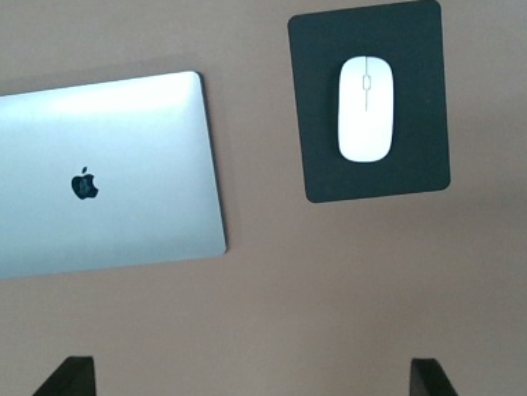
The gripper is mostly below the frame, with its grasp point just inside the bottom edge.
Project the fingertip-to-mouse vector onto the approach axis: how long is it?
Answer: Close to 41.2 cm.
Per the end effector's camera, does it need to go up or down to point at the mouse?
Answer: Should be up.
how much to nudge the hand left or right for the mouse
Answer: Probably 9.4 cm right.
